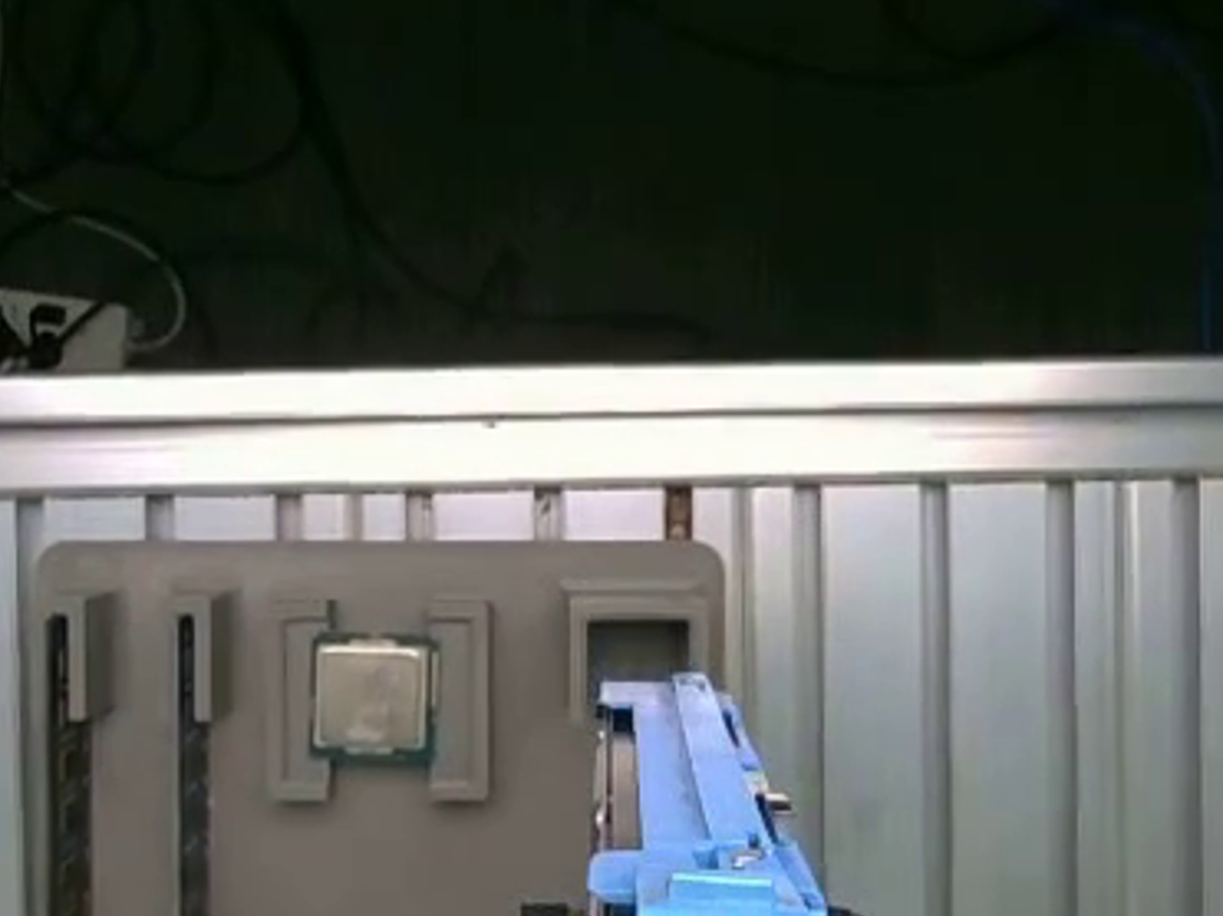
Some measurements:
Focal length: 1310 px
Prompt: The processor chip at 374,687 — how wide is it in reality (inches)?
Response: Looks like 1.4 inches.

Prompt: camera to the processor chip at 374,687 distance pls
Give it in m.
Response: Around 0.382 meters.

